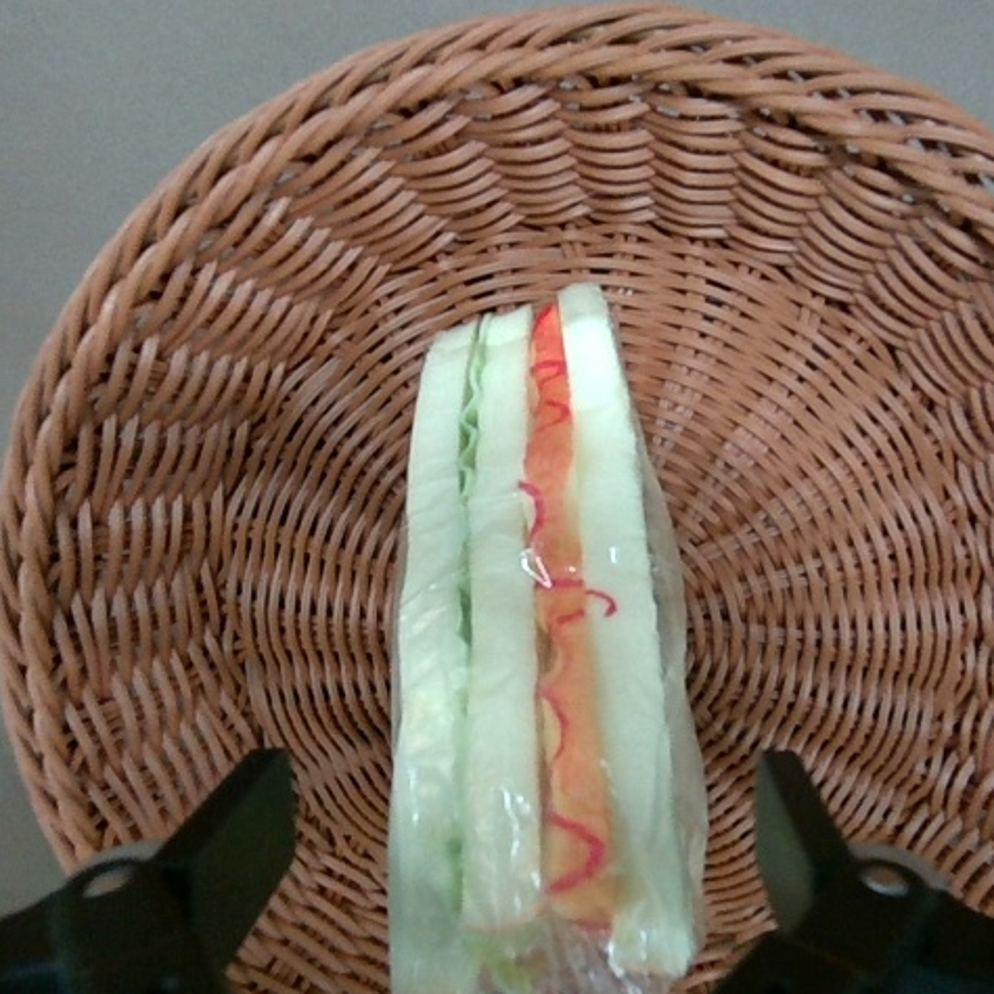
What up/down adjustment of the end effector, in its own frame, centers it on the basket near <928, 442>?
Up by 2.3 in.

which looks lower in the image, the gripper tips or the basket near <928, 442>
The gripper tips.

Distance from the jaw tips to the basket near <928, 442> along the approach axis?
2.7 in.

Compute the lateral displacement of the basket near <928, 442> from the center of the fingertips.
Right by 4.1 in.

